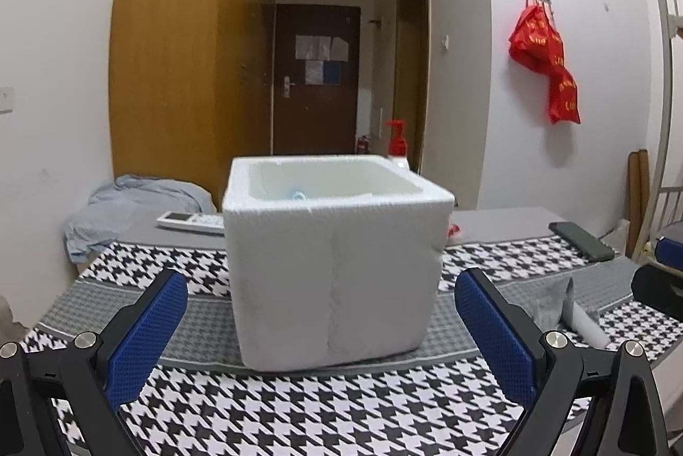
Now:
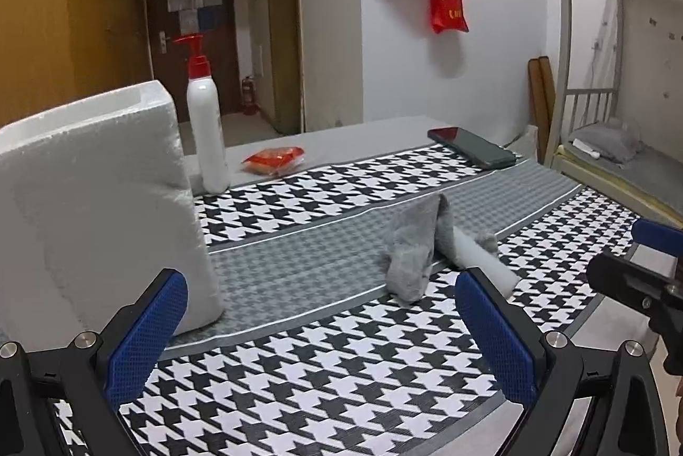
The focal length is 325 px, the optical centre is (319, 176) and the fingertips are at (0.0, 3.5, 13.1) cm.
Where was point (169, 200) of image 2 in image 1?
[434, 260]
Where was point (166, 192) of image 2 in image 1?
[434, 255]
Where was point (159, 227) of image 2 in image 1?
[420, 277]
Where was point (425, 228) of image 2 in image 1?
[557, 299]
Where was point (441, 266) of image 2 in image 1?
[562, 327]
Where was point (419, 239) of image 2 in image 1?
[553, 306]
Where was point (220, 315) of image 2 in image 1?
[419, 344]
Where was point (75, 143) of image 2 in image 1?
[395, 212]
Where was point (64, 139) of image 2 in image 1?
[389, 208]
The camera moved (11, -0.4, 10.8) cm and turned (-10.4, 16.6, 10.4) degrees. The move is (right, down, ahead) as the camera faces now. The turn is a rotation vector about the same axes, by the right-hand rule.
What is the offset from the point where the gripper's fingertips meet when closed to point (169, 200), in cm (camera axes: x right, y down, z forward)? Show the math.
Match in image 1: (434, 260)
Lens distortion: too large to triangulate
Depth by eye ≈ 16.8 cm
Right of the camera ≈ -8.4 cm
Down from the camera ≈ 1.4 cm
From the fingertips = (right, down, depth) − fingertips = (-8.4, 1.4, 16.8) − (0.0, 3.5, 13.1) = (-8.4, -2.1, 3.7) cm
If I closed now, would that point be between the fingertips? no
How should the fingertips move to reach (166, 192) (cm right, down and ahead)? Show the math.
Match in image 1: (434, 255)
Lens distortion: too large to triangulate
Depth by eye ≈ 16.6 cm
Right of the camera ≈ -8.5 cm
Down from the camera ≈ 0.9 cm
From the fingertips = (right, down, depth) − fingertips = (-8.5, 0.9, 16.6) − (0.0, 3.5, 13.1) = (-8.5, -2.6, 3.5) cm
If I closed now, would that point be between the fingertips? no
